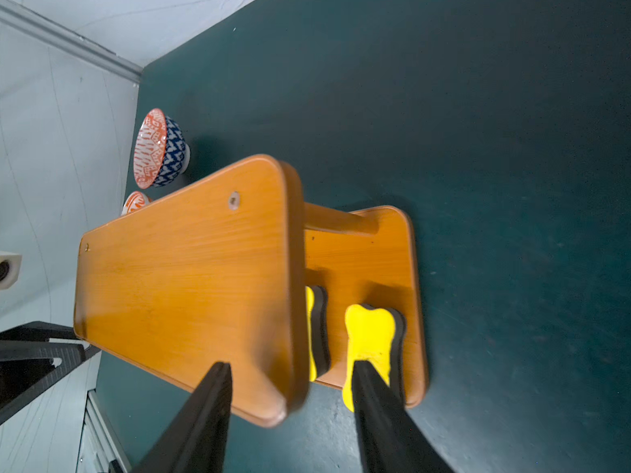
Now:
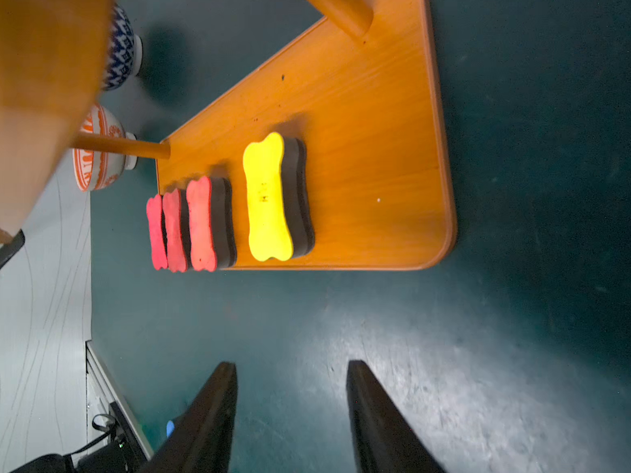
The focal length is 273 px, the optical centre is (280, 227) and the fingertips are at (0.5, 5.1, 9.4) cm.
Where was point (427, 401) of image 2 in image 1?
out of view
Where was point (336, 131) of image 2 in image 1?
[350, 292]
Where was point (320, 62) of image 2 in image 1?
[341, 240]
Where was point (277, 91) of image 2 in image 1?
[308, 246]
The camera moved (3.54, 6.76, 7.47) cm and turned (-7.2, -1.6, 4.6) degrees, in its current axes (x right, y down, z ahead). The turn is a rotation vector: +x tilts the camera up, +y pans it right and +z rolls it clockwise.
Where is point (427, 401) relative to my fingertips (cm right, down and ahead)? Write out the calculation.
In image 1: out of view, so can't triangulate
Depth by eye: about 13.4 cm
Right of the camera: about 7.2 cm
Down from the camera: about 8.0 cm
From the fingertips = (right, down, depth) - fingertips = (7.2, 8.0, 13.4) - (0.5, 5.1, 9.4) = (6.7, 2.9, 4.0) cm
Between the fingers? no
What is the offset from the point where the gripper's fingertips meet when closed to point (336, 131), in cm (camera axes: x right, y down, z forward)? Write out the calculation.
In image 1: (350, 292)
Lens distortion: small, but non-square pixels can throw off triangulation
Depth by eye: about 15.7 cm
Right of the camera: about 3.2 cm
Down from the camera: about -5.2 cm
From the fingertips = (right, down, depth) - fingertips = (3.2, -5.2, 15.7) - (0.5, 5.1, 9.4) = (2.7, -10.3, 6.3) cm
Between the fingers? no
